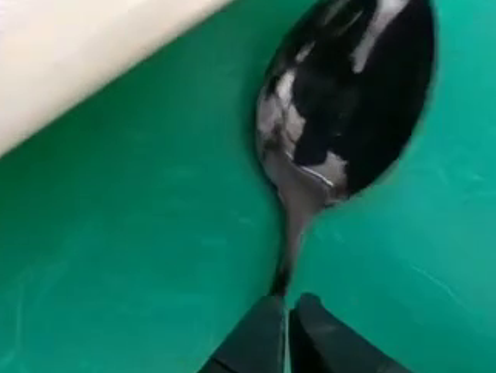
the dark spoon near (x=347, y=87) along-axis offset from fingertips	10mm
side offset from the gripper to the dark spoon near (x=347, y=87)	10mm right
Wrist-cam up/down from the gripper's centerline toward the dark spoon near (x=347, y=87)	up
